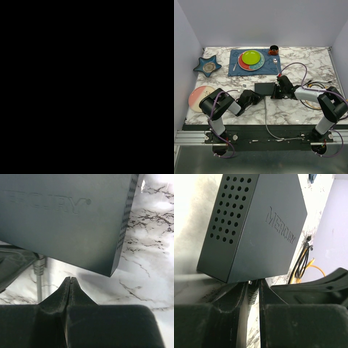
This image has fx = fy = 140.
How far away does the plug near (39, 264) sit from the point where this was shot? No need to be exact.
163mm
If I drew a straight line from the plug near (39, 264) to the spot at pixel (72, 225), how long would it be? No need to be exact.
75mm
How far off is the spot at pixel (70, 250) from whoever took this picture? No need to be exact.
121mm
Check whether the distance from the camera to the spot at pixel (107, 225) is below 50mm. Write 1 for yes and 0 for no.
0
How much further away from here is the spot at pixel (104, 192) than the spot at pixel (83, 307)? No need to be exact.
59mm
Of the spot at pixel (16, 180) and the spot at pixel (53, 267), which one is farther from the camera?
The spot at pixel (53, 267)
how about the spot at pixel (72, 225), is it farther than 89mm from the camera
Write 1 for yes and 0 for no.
1
